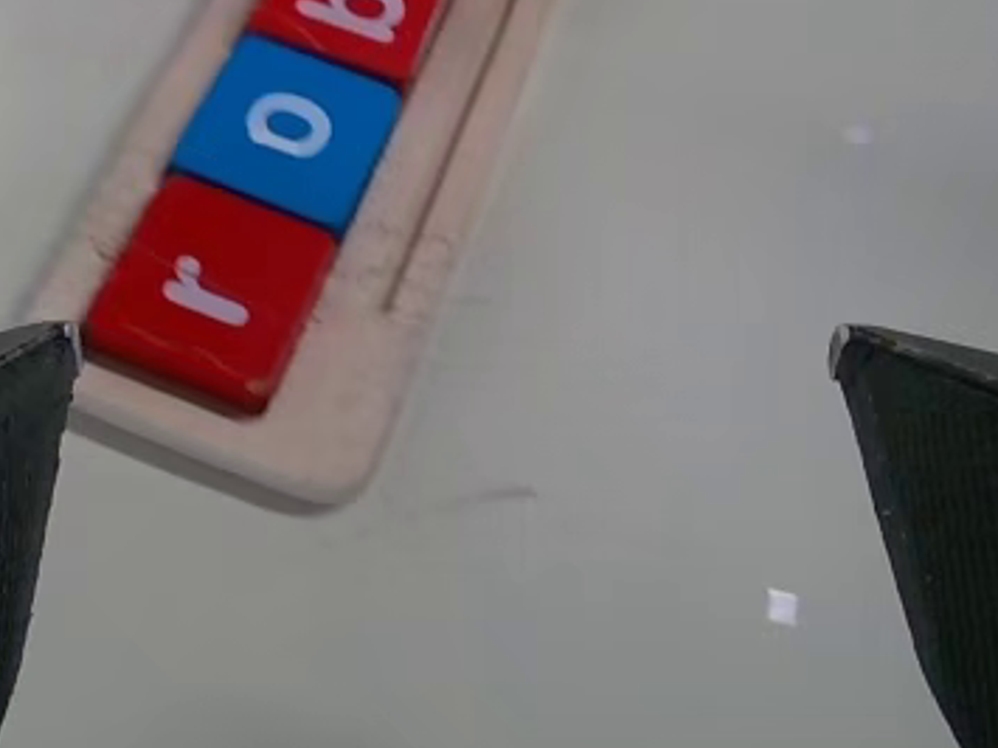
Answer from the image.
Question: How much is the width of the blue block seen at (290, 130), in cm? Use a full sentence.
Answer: The blue block seen at (290, 130) is roughly 3.1cm across.

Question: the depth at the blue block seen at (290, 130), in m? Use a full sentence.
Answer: Measured from the camera, the blue block seen at (290, 130) is 0.193m away.

